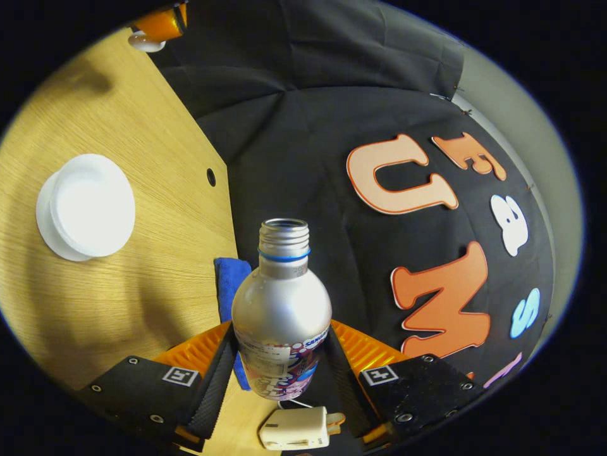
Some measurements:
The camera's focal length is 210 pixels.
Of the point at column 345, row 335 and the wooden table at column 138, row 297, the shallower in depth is the point at column 345, row 335.
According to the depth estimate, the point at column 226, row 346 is 94 millimeters from the camera.
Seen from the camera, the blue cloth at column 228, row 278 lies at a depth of 362 millimeters.
